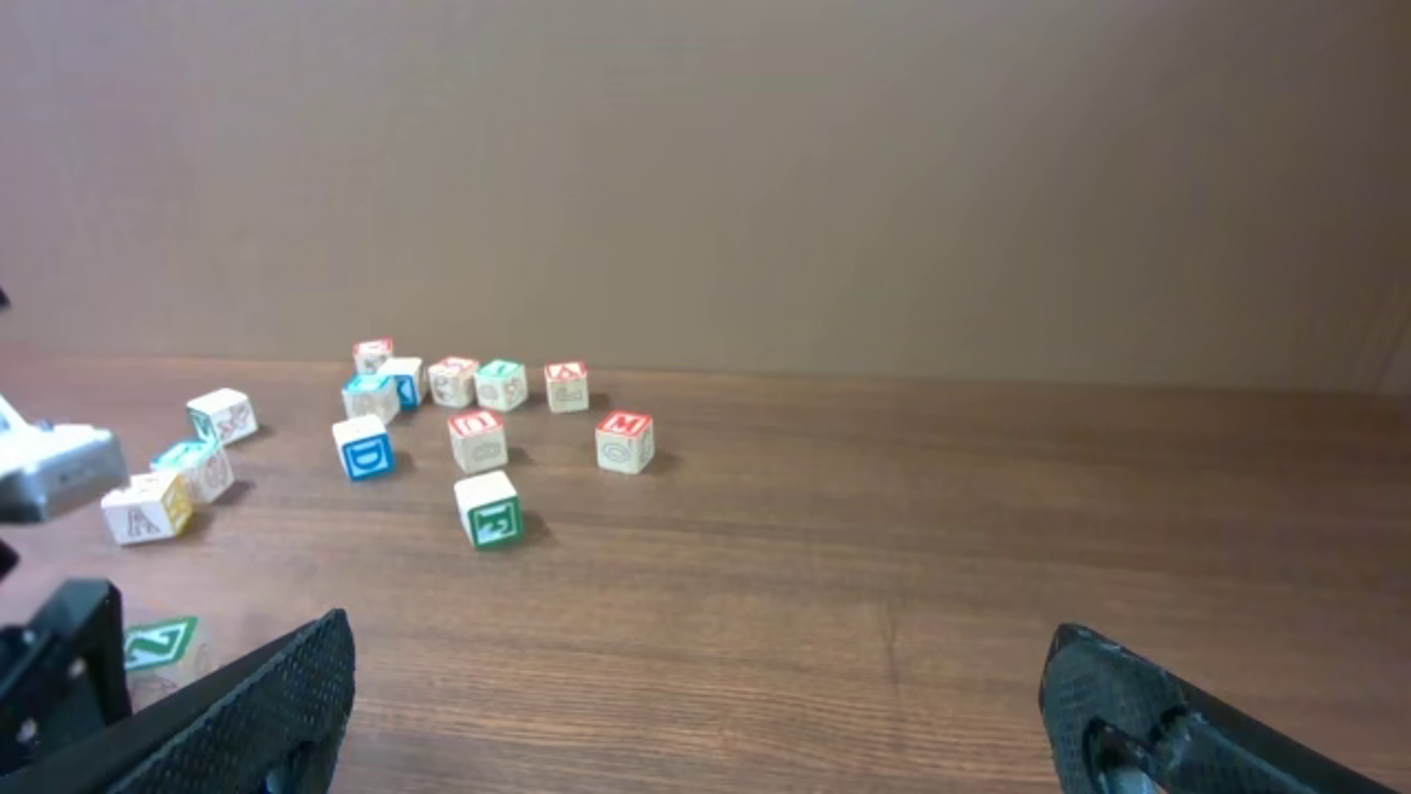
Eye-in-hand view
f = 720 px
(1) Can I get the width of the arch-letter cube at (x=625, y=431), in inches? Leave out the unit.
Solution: 1.5
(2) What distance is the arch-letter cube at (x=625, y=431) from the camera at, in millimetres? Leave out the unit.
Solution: 480
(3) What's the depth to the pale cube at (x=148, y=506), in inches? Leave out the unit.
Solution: 16.1
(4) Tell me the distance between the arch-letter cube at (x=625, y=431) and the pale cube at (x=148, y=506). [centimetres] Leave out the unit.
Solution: 28.0
